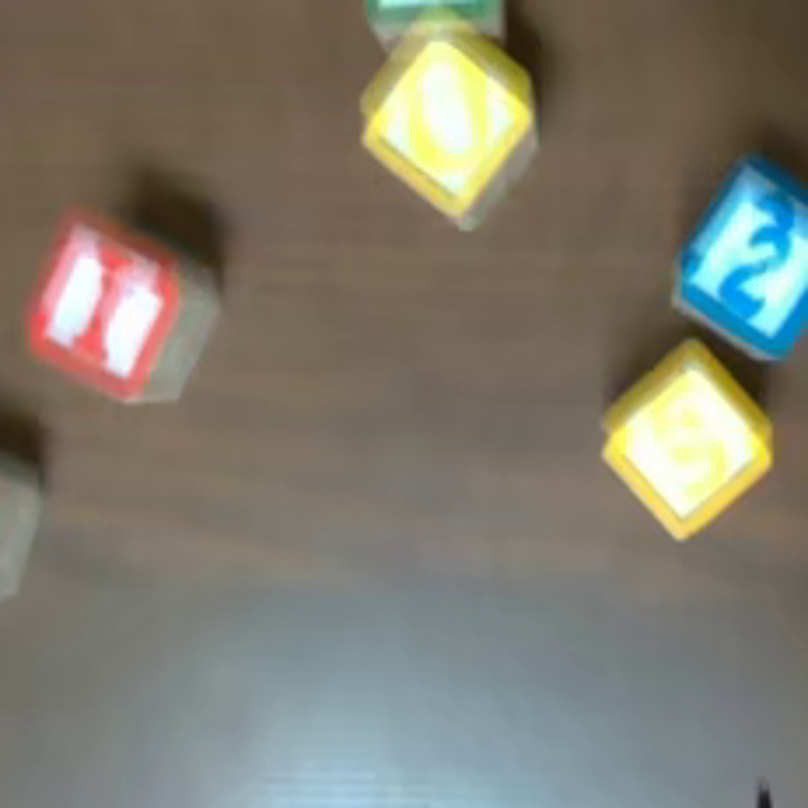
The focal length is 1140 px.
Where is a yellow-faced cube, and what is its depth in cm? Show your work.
Position in the image: (687, 424)
Opposite edges: (637, 383), (737, 495)
Apparent size = sqrt((737 - 637)^2 + (495 - 383)^2) = 150 px
True size ≈ 3.6 cm
Distance from the camera = focal length * true size / apparent size = 1140 * 3.6 / 150 = 27.4 cm
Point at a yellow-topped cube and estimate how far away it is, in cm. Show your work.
Position in the image: (452, 92)
Opposite edges: (387, 64), (519, 169)
Apparent size = sqrt((519 - 387)^2 + (169 - 64)^2) = 169 px
True size ≈ 3.8 cm
Distance from the camera = focal length * true size / apparent size = 1140 * 3.8 / 169 = 25.6 cm
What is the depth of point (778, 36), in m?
0.282
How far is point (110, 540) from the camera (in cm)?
31.0
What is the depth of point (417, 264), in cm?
29.5
